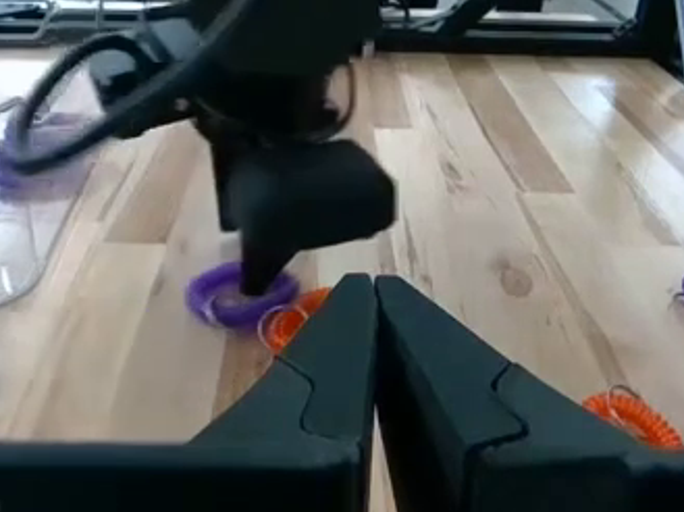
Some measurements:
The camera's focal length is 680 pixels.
Is the orange coil at (x=645, y=419) sitting left or right of the fingertips? For the orange coil at (x=645, y=419), it's right.
how far left or right do the fingers have to go to be in line with the purple spring keychain at (x=225, y=311)
(Unit: centimeters) A rough figure will do. Just about 6 cm left.
Please tell me the depth of the purple spring keychain at (x=225, y=311) as seen from the camera. (Unit: centimeters) A rough figure will do. I'd say 33 cm.
Do the fingers need to come up or go down in the wrist cam's view to aim at the orange coil at (x=645, y=419)? I'd say down.
How far ahead along the tool axis is the orange coil at (x=645, y=419) from the TCP in centimeters? A rough figure will do. 13 cm.
